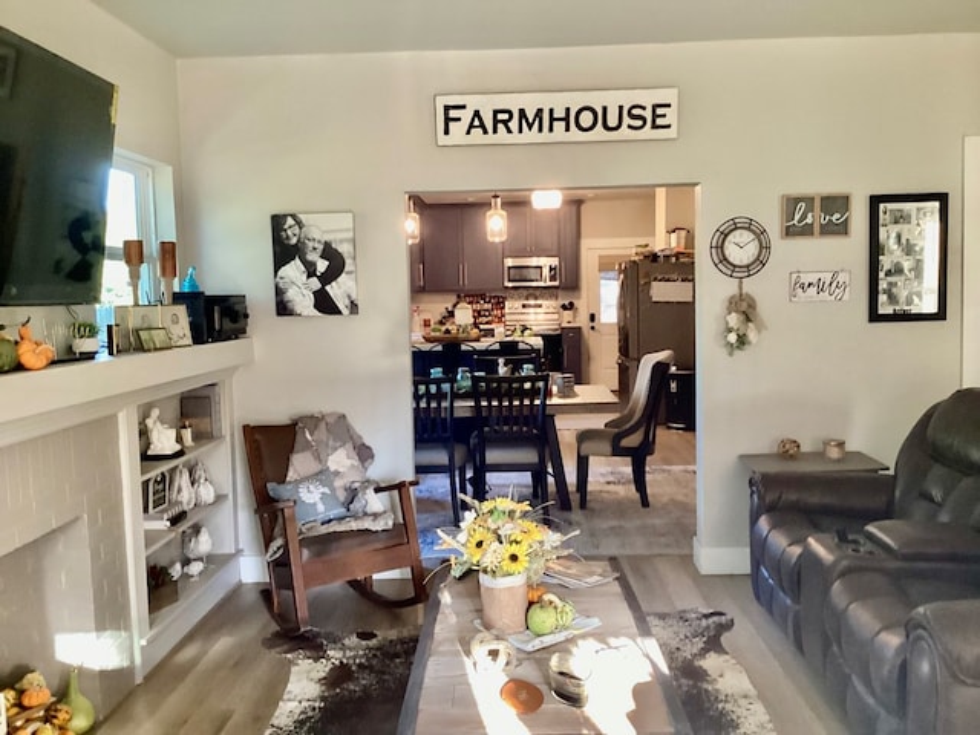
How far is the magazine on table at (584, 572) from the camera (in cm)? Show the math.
Endpoints: (545, 568), (615, 579)
Real span ≈ 25.3 cm
Apparent span = √((615 − 545)² + (579 − 568)²) = 71 px
Focal length ≈ 770 px
Distance = focal length × real span / apparent span = 770 × 25.3 / 71 = 274.4 cm
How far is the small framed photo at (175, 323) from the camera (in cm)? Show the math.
Endpoints: (171, 304), (179, 346)
Real span ≈ 18.7 cm
Apparent span = √((179 − 171)² + (346 − 304)²) = 43 px
Distance = focal length × real span / apparent span = 770 × 18.7 / 43 = 334.9 cm
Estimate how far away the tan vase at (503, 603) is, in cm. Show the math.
Endpoints: (503, 576), (503, 635)
Real span ≈ 17.5 cm
Apparent span = 635 − 576 = 59 px
Distance = focal length × real span / apparent span = 770 × 17.5 / 59 = 228.4 cm
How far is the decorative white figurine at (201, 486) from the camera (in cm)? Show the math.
Endpoints: (197, 461), (203, 506)
Real span ≈ 22.1 cm
Apparent span = √((203 − 197)² + (506 − 461)²) = 45 px
Distance = focal length × real span / apparent span = 770 × 22.1 / 45 = 378.2 cm
